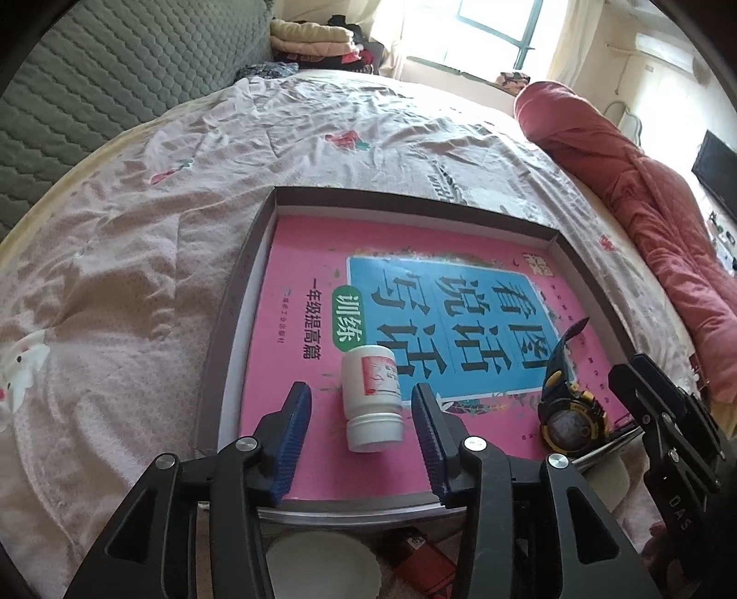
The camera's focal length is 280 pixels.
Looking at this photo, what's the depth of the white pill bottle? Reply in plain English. The camera is 11.8 centimetres from the white pill bottle.
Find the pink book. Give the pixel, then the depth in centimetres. (303, 286), 18.4 centimetres
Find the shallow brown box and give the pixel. (258, 226)
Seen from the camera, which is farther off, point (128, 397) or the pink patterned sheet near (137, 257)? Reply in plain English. I think the pink patterned sheet near (137, 257).
